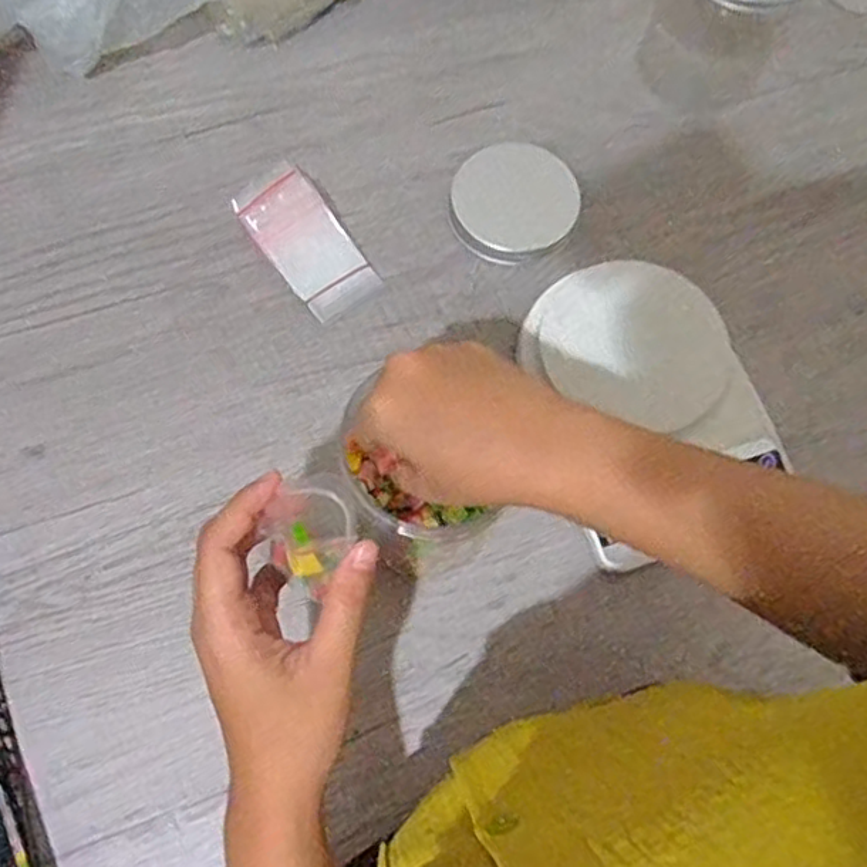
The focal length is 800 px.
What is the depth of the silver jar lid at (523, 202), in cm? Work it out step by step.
Edge pixels: (448, 202), (582, 202)
Real size ~ 9.1 cm
Size in pixels = 582 - 448 = 134 px
Distance = focal length * real size / size in pixels = 800 * 9.1 / 134 = 54.3 cm
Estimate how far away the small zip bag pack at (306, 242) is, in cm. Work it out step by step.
Edge pixels: (259, 178), (350, 308)
Real size ~ 10.7 cm
Size in pixels = sqrt((350 - 259)**2 + (308 - 178)**2) = 159 px
Distance = focal length * real size / size in pixels = 800 * 10.7 / 159 = 53.8 cm
